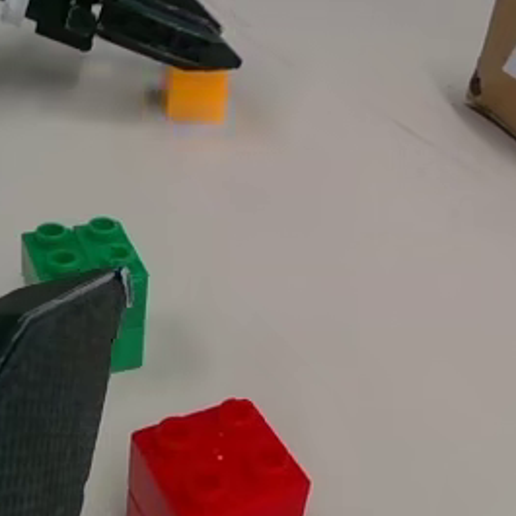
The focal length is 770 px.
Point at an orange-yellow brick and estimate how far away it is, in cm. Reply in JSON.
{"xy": [193, 90], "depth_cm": 41.3}
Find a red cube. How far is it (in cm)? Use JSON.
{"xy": [215, 483], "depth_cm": 17.0}
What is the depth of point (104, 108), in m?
0.414
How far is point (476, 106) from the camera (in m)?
0.522
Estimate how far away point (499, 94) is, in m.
0.496
